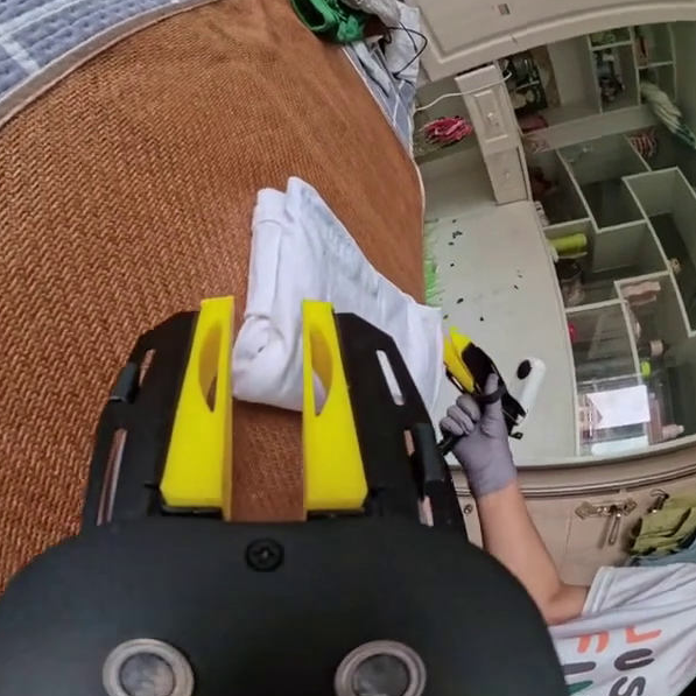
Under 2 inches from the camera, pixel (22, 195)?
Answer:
Nope.
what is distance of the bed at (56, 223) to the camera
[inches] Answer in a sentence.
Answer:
The bed at (56, 223) appears at a camera distance of 5.8 inches.
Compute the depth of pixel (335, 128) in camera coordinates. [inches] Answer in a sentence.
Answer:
The camera's distance to pixel (335, 128) comes out to 22.0 inches.
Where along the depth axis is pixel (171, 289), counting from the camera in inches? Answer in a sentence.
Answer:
The range from the camera to pixel (171, 289) is 9.2 inches.
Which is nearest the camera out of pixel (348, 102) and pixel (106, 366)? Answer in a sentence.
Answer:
Of pixel (106, 366) and pixel (348, 102), the one nearer the lens is pixel (106, 366).
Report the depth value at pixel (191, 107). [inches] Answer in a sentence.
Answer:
Pixel (191, 107) sits 9.9 inches from the camera.
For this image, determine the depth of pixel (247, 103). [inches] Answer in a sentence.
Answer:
The camera sees pixel (247, 103) at a depth of 13.2 inches.
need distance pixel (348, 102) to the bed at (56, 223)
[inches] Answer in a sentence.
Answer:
The real-world distance between pixel (348, 102) and the bed at (56, 223) is approximately 29.2 inches.
